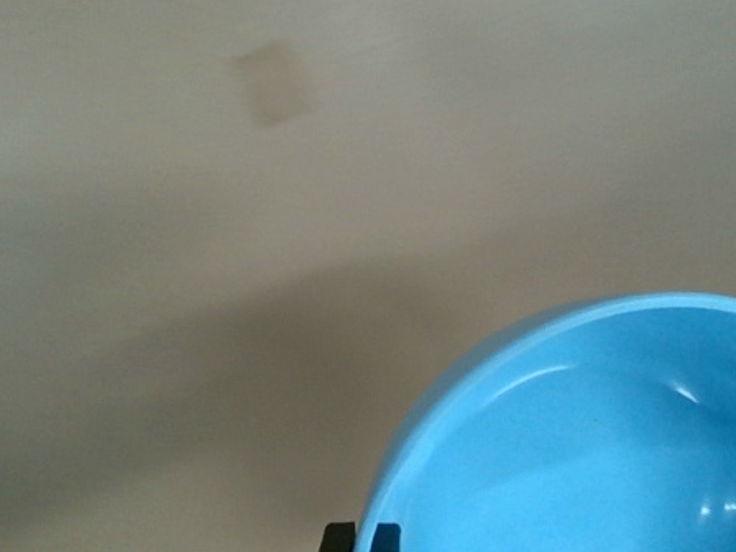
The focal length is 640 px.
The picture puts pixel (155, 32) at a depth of 25.5 cm.
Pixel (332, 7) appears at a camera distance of 26.3 cm.
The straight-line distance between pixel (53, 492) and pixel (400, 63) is 24.5 cm.
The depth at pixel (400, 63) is 27.3 cm.
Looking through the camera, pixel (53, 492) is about 29.0 cm away.
